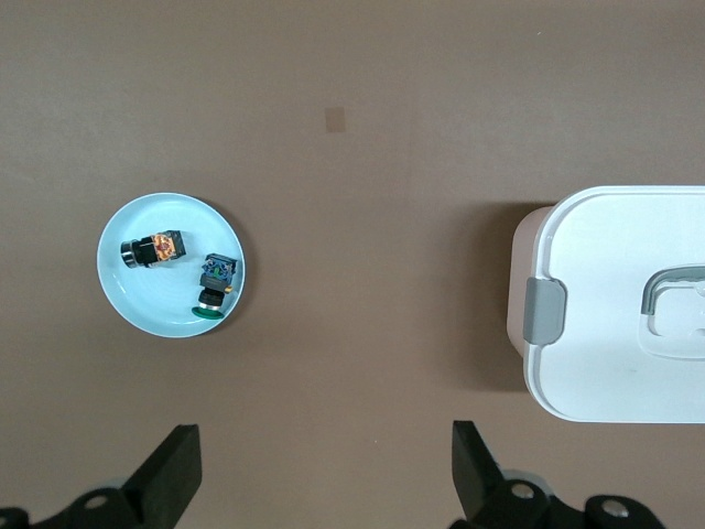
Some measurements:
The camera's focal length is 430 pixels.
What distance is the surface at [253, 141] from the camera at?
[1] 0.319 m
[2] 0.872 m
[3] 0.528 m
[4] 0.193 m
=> 3
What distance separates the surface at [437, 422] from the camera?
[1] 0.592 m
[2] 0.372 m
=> 1
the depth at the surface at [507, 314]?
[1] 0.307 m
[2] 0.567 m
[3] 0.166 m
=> 2
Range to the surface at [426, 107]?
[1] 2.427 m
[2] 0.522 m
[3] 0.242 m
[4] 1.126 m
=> 2
